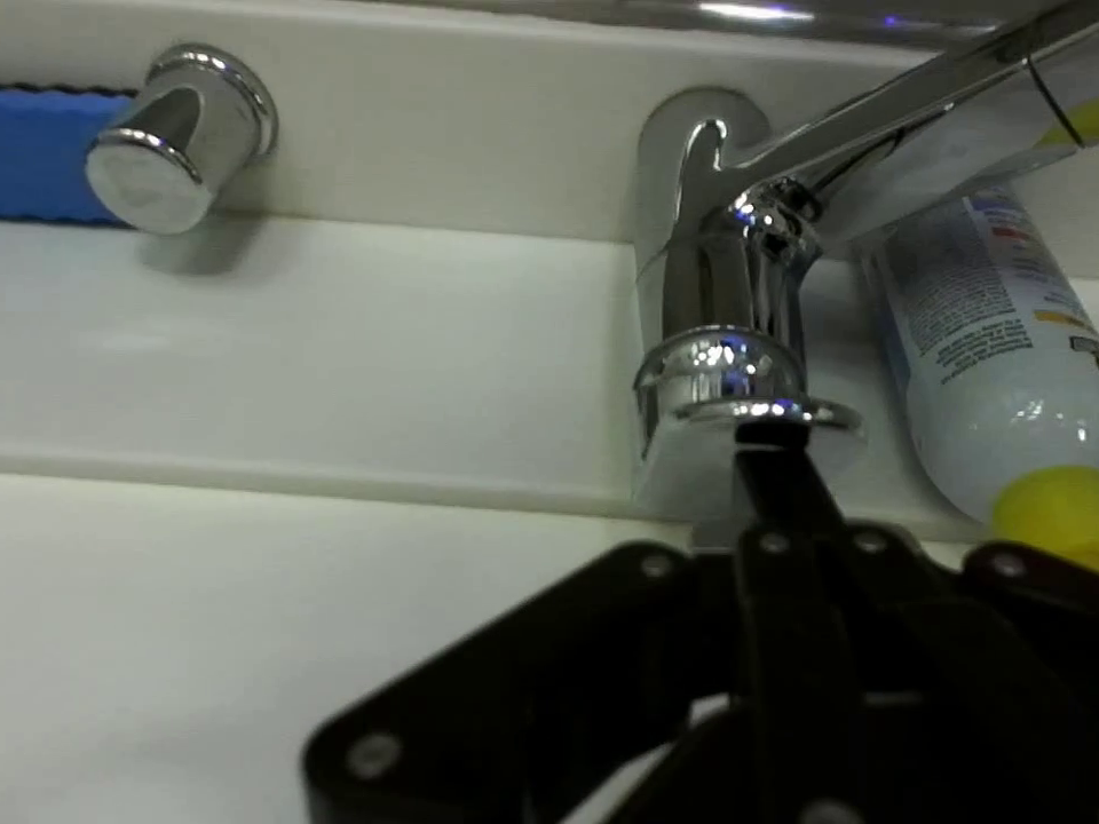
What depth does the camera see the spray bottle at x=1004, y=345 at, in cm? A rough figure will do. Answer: It's about 26 cm away.
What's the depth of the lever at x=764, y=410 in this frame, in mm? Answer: About 221 mm.
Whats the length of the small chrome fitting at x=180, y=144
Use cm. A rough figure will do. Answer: It comes to about 8 cm.
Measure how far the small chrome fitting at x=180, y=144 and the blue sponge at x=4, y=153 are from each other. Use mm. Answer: About 106 mm apart.
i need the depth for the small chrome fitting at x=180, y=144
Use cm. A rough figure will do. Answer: About 31 cm.
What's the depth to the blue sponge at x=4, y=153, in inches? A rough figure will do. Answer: Roughly 14 in from the viewpoint.
